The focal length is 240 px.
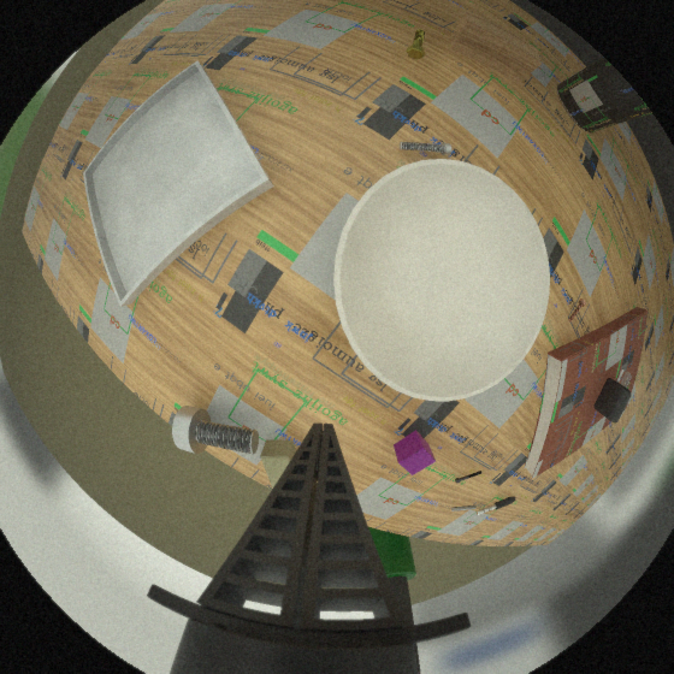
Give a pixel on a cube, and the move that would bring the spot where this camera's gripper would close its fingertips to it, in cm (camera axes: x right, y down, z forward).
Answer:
[414, 453], offset (6.6, 3.1, 2.4)

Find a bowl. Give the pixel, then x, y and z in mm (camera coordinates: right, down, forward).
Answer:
[441, 279], at (66, -37, 141)

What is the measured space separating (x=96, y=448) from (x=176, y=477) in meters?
1.02

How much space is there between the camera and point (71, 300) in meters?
0.15

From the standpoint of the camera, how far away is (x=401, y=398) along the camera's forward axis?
0.17 meters

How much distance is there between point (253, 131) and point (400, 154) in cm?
10.1

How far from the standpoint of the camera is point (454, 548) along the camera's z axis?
1403mm

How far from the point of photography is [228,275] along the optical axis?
14.6 cm

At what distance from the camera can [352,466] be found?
192 mm

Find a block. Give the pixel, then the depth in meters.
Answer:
(277, 457), 0.163 meters

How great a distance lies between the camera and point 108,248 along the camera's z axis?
13.2 cm

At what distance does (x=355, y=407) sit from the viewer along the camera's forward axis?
17.3cm

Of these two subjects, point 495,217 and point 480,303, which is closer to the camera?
point 495,217

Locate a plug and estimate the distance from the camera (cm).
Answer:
(497, 504), 21.4 cm

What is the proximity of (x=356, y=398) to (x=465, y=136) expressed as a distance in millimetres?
212

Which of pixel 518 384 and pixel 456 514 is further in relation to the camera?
pixel 456 514

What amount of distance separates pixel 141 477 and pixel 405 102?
7.379ft

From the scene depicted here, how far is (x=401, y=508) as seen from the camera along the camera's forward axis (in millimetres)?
214

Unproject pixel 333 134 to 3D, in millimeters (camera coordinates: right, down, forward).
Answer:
(-2, -132, 118)

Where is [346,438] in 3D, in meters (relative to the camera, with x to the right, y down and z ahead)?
(0.007, 0.082, 0.182)

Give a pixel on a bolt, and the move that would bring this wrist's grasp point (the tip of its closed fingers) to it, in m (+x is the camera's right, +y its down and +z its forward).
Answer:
[210,433], offset (-0.088, 0.018, 0.020)

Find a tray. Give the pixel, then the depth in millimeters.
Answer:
(169, 179), 121 millimeters

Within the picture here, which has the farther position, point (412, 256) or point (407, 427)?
point (407, 427)
